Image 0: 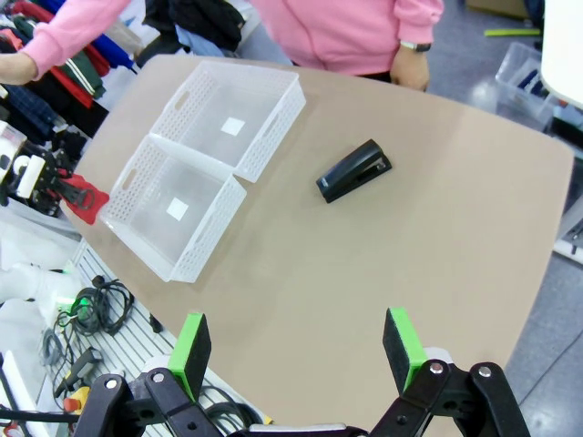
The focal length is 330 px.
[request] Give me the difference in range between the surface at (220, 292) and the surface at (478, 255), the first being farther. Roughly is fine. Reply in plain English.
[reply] Around 14 centimeters, I think.
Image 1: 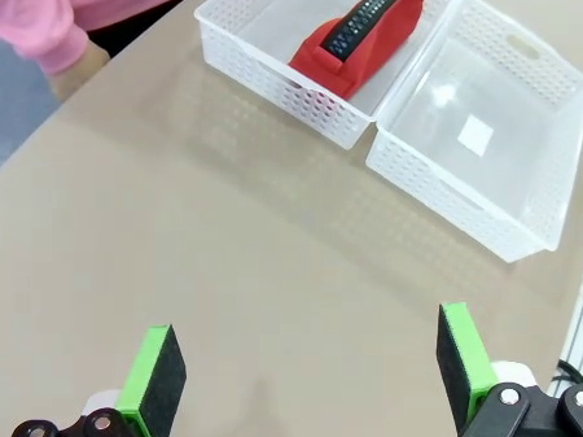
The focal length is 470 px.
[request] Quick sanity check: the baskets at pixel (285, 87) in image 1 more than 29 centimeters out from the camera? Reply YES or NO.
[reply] YES
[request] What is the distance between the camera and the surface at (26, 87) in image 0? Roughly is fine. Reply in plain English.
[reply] About 126 centimeters.
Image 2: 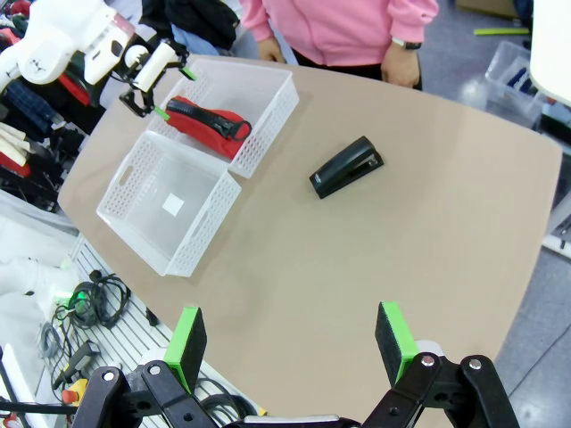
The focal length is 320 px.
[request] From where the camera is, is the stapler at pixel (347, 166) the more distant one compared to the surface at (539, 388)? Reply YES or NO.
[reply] NO
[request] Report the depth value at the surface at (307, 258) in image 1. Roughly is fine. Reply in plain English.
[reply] Around 44 centimeters.
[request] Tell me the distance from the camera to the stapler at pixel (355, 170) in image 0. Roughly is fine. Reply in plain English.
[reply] The camera is 48 centimeters from the stapler at pixel (355, 170) in image 0.
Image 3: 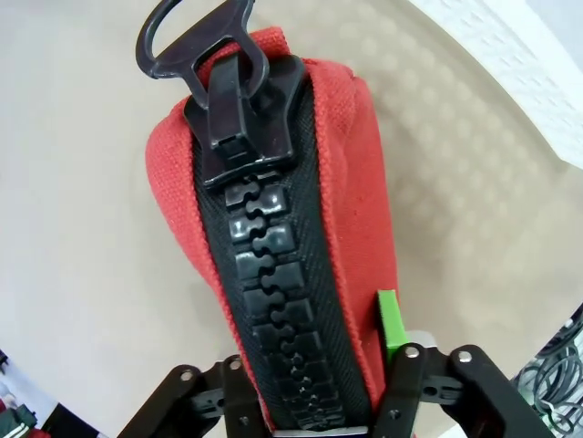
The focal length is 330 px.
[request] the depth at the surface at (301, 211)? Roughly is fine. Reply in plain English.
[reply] The camera is 7 centimeters from the surface at (301, 211).
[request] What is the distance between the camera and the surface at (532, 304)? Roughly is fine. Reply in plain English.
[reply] Looks like 17 centimeters.
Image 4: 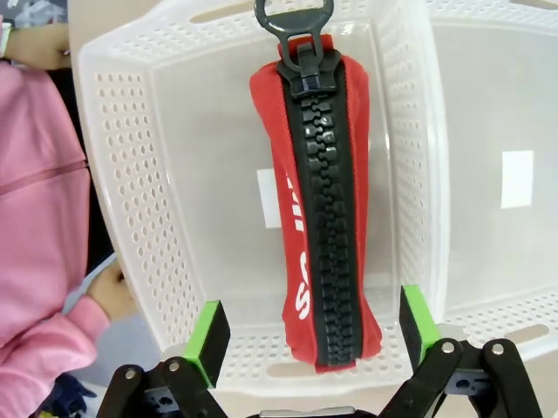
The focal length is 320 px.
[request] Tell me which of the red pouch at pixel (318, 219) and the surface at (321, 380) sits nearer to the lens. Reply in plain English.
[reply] That would be the red pouch at pixel (318, 219).
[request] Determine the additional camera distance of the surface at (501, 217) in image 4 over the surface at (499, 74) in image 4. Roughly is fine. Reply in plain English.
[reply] 4 centimeters behind.
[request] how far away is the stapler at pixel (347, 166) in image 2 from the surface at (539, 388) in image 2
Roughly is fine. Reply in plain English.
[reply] That's roughly 134 centimeters.
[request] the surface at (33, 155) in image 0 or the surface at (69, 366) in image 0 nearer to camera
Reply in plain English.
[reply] It's the surface at (33, 155) in image 0.
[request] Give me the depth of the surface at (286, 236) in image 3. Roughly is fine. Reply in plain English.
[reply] About 6 centimeters from the camera.
